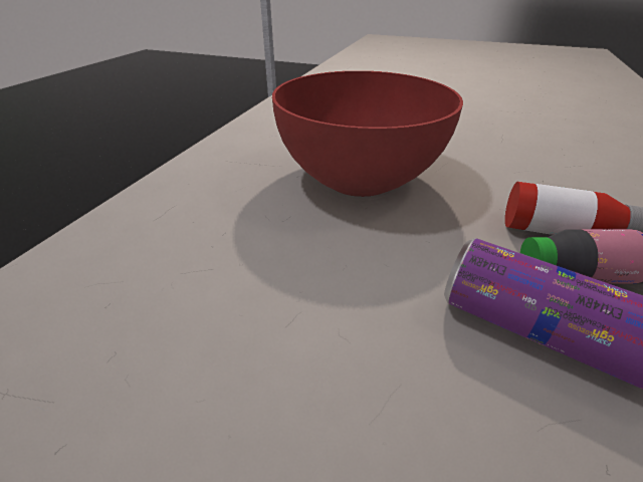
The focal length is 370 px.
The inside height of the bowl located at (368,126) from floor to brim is 97 millimetres.
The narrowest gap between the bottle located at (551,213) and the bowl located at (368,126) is 75 millimetres.
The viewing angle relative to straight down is 52°.
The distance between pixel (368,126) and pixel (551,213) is 242 millimetres.
